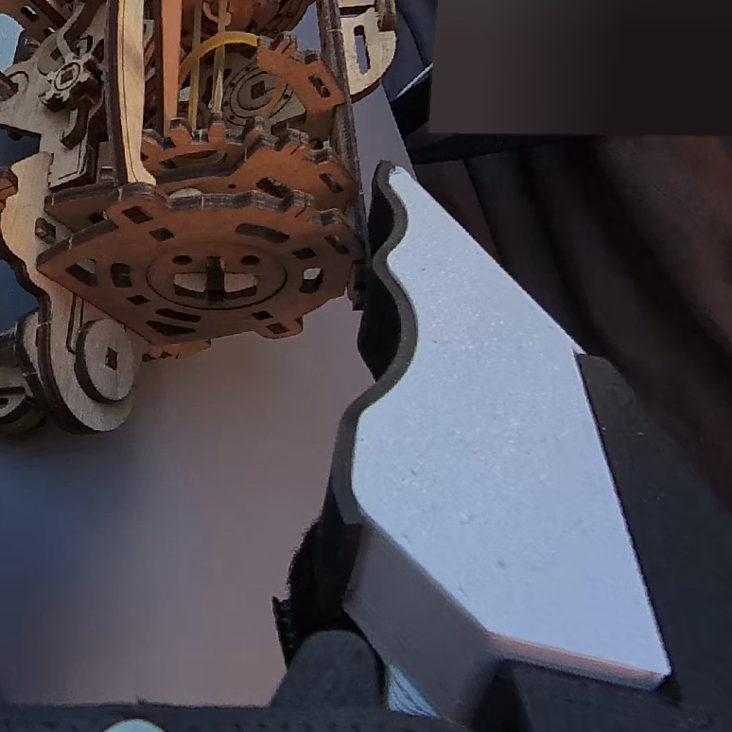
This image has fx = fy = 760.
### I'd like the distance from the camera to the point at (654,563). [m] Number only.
0.079

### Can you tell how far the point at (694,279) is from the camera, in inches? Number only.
10.3

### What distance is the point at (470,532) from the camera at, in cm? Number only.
7.8

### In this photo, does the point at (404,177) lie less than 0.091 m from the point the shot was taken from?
no

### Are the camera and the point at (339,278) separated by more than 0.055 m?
yes

